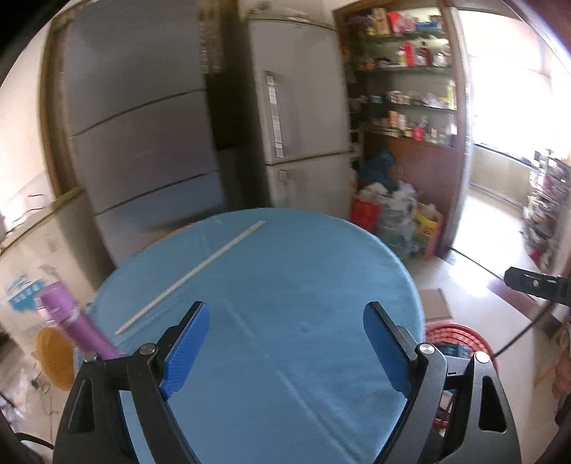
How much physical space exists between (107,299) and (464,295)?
5.810 ft

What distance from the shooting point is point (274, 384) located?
11.37 inches

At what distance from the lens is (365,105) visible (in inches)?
57.57

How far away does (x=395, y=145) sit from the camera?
137.8 cm

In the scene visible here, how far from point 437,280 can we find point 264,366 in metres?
1.353

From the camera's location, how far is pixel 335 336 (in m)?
0.355

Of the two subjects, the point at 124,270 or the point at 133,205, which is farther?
the point at 133,205

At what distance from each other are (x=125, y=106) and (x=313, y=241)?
82.8 cm

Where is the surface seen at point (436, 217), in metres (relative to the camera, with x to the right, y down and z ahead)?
(1.045, -0.191, 1.245)

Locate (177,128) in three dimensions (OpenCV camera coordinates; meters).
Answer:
(-0.403, -0.435, 0.667)

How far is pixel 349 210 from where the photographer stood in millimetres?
1341

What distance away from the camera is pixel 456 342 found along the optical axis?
356mm

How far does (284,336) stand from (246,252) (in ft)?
0.955

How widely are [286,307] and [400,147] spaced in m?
1.510

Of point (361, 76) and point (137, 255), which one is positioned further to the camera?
point (361, 76)

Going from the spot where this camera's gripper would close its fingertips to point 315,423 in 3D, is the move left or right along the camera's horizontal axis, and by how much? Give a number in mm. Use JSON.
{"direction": "right", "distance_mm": 42}

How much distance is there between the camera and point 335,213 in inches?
50.44

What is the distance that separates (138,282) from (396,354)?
655 mm

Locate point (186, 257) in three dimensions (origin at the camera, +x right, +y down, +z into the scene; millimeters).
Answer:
(-294, 38, 609)

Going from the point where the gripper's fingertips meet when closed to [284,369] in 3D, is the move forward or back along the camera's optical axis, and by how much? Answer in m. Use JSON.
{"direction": "forward", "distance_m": 0.181}

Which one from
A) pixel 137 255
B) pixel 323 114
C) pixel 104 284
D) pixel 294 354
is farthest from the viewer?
pixel 323 114

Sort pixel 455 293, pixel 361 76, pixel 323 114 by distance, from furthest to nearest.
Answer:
pixel 361 76 → pixel 455 293 → pixel 323 114

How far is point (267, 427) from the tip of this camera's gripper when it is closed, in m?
0.244

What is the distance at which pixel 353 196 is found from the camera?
4.459 feet

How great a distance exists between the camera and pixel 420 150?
4.024ft

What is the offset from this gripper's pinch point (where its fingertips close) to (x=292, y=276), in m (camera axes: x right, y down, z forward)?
(0.016, 0.038, 0.373)
